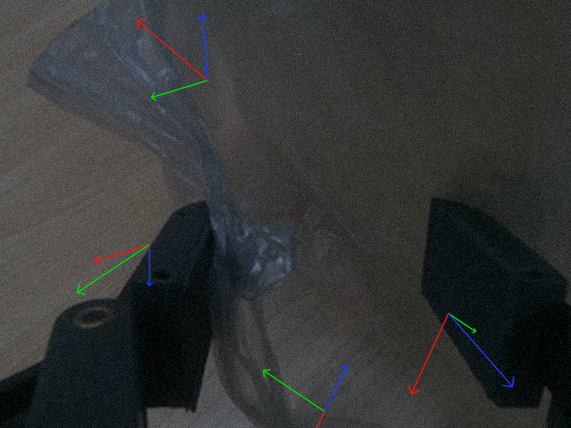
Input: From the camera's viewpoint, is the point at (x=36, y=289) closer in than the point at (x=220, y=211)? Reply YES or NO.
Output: NO
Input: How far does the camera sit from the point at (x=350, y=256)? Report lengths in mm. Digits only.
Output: 175
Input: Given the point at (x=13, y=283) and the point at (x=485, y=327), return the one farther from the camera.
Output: point at (x=13, y=283)
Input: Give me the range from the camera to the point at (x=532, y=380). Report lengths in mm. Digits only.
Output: 76
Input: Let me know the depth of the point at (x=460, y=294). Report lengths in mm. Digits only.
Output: 91
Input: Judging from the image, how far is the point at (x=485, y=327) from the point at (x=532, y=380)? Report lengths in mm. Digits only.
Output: 11
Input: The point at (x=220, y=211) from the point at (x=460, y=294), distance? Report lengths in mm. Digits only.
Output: 54
